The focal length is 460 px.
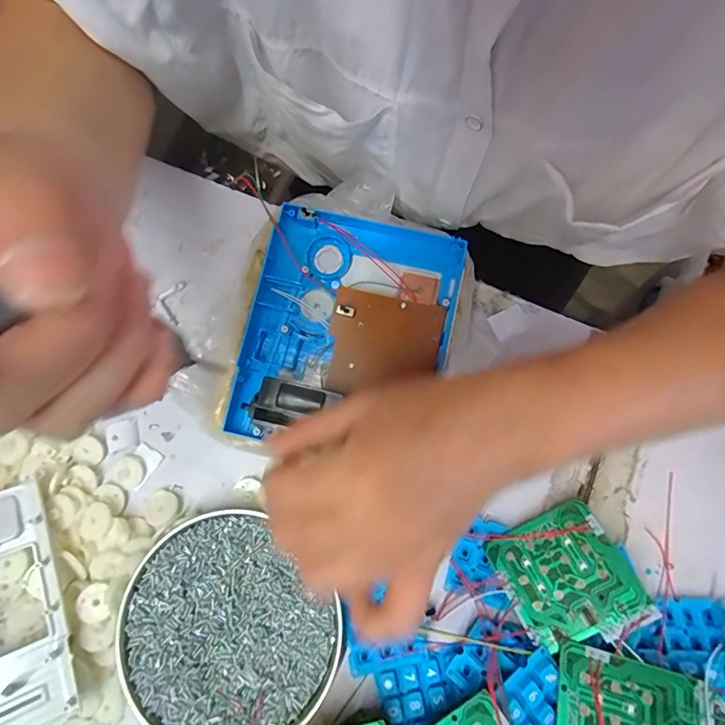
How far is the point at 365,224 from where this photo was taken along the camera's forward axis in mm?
327

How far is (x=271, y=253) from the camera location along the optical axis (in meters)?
0.313

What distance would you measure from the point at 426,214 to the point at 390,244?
5.8 centimetres

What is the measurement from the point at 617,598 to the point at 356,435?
0.204 metres

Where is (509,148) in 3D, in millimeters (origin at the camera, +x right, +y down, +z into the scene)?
(88, -128, 272)

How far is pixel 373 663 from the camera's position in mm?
302

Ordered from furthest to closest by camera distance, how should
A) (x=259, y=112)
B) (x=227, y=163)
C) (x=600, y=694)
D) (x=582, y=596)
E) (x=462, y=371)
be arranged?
(x=227, y=163) > (x=259, y=112) > (x=462, y=371) > (x=582, y=596) > (x=600, y=694)

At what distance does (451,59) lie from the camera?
25.0cm

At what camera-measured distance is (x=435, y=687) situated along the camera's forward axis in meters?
0.294

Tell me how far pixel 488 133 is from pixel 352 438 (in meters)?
0.210

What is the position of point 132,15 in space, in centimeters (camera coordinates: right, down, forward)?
(-13.4, -20.2, 25.8)

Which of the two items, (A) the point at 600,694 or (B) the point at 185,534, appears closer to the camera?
(A) the point at 600,694

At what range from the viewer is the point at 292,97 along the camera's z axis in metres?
0.301

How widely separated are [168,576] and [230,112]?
1.205 feet

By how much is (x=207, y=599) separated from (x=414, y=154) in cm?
32.9

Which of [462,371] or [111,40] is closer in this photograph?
[111,40]

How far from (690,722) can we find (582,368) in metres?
0.195

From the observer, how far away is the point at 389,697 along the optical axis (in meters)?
0.297

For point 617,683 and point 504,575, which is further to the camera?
point 504,575

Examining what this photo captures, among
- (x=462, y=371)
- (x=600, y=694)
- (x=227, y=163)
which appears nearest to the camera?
(x=600, y=694)

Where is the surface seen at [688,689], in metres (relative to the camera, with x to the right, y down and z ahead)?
(0.172, 0.172, 0.251)

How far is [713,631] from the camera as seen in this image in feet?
0.964

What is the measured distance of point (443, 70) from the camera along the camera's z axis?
25.8 centimetres
